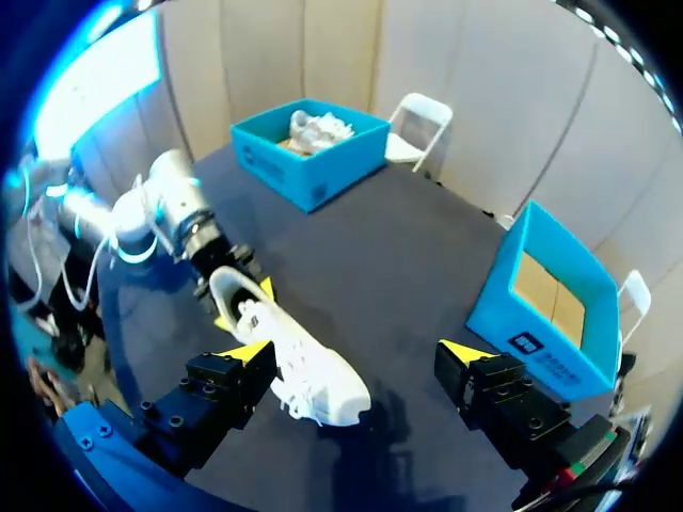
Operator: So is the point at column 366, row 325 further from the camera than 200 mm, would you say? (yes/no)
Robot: yes
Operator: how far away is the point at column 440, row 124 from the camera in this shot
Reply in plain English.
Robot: Estimated at 1235 mm.
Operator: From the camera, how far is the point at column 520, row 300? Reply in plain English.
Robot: Roughly 250 mm from the viewpoint.
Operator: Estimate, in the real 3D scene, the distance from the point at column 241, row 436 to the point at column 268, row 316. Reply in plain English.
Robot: That's roughly 224 mm.
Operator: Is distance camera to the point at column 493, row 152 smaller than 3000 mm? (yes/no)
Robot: yes
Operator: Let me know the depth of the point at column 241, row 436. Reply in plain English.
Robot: Maybe 243 mm.
